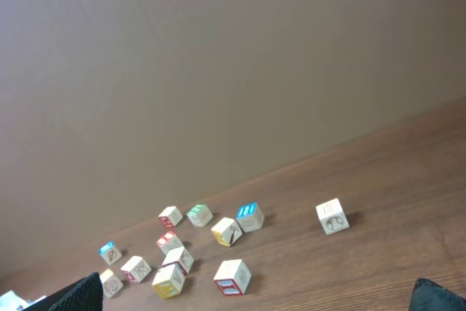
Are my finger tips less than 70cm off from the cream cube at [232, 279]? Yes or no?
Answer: yes
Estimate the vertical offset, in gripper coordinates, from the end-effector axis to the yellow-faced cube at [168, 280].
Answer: Go 9.1in down.
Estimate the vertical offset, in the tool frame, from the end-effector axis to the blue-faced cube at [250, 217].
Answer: You'd move 7.1in down.
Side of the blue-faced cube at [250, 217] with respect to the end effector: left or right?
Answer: Left, judging by the image.
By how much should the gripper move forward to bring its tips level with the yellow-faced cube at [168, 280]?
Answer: About 10.0in.
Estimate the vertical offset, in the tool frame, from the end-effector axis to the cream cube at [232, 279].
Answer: Move 7.4in down.
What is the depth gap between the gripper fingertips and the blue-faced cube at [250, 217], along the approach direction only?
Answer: 13.2in.
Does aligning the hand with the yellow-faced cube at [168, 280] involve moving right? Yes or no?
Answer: no
